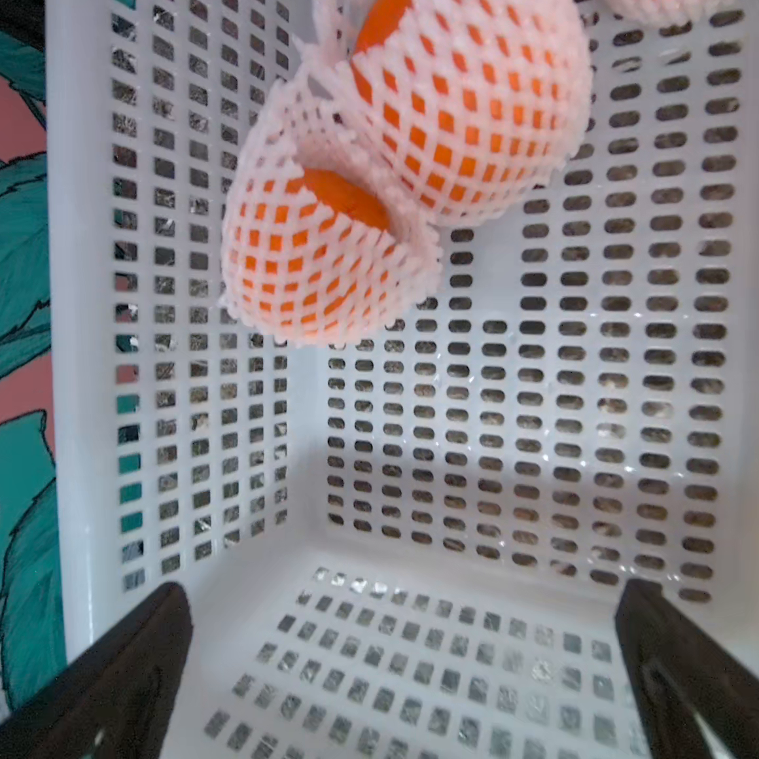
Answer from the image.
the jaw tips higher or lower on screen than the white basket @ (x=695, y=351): lower
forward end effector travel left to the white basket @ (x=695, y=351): 86 millimeters
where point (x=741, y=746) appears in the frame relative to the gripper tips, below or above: below
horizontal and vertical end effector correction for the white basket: 112 millimeters to the right, then 14 millimeters up
